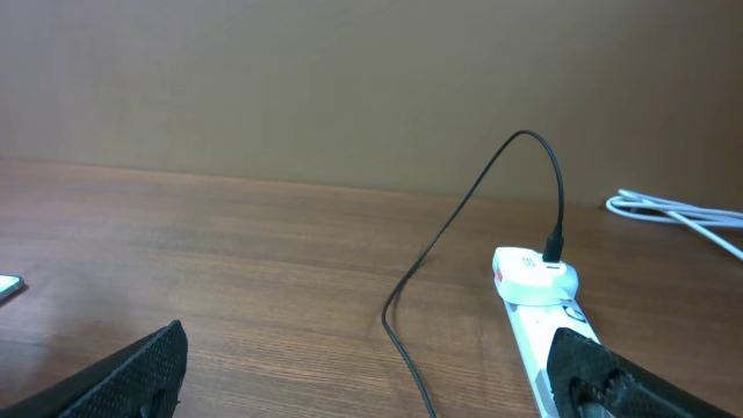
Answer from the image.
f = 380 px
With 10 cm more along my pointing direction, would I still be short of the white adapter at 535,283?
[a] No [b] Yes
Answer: [b] Yes
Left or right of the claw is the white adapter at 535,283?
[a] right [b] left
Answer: [a] right
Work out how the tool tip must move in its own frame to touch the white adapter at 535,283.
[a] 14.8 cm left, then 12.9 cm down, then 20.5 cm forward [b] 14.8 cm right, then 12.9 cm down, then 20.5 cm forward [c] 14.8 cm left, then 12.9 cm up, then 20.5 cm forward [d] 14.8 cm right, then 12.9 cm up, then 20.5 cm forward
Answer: [b] 14.8 cm right, then 12.9 cm down, then 20.5 cm forward
